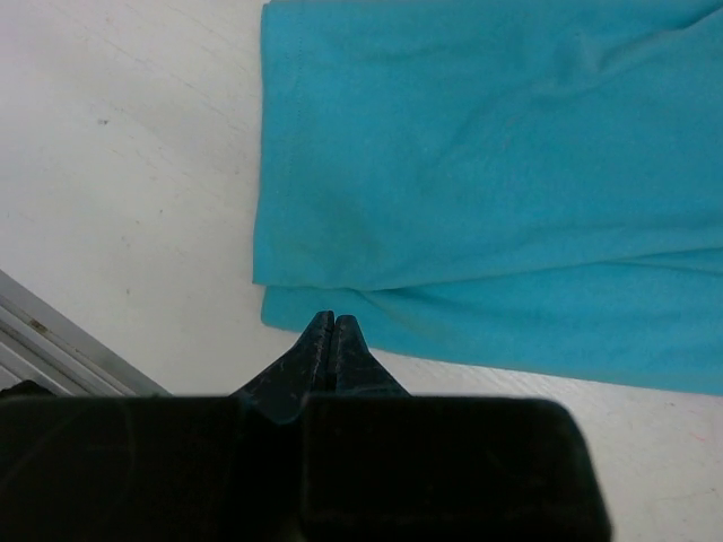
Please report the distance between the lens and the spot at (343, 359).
10.1 cm
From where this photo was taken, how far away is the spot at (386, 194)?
23.0 cm
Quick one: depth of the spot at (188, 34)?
24.1 cm
